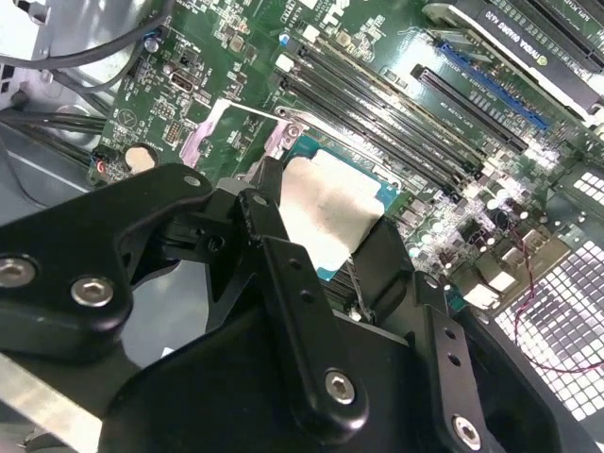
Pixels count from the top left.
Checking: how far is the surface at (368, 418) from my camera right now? 68 millimeters
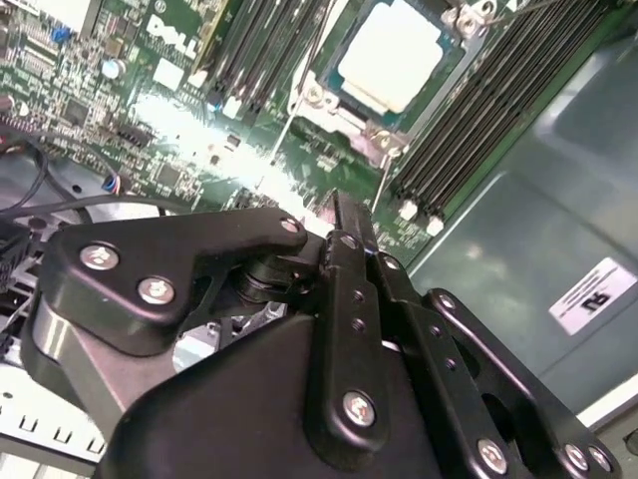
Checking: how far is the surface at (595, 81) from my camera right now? 207 millimeters
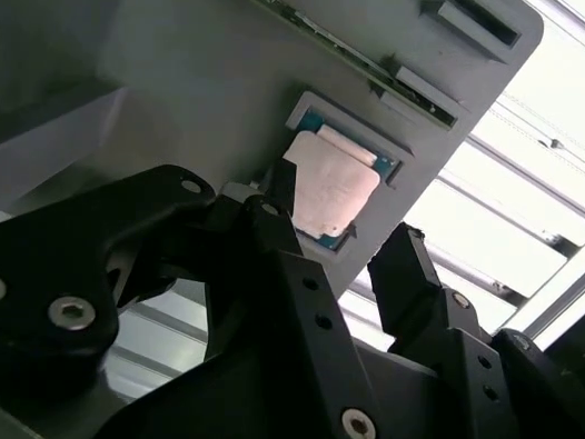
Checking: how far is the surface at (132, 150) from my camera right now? 212 millimeters
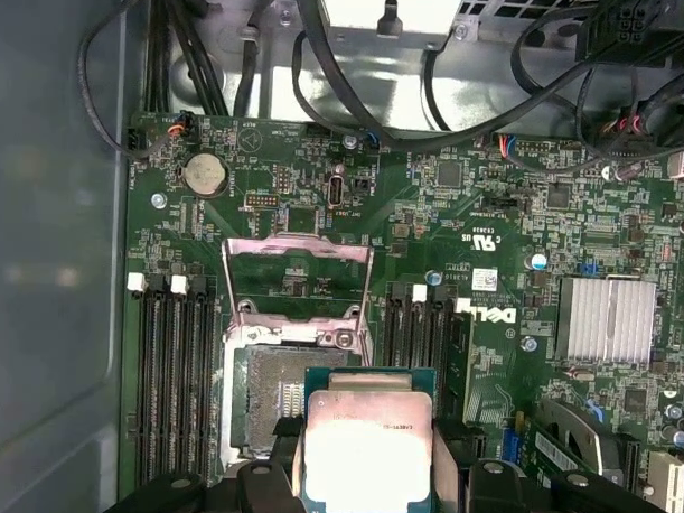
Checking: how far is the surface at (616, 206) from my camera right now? 232 millimeters
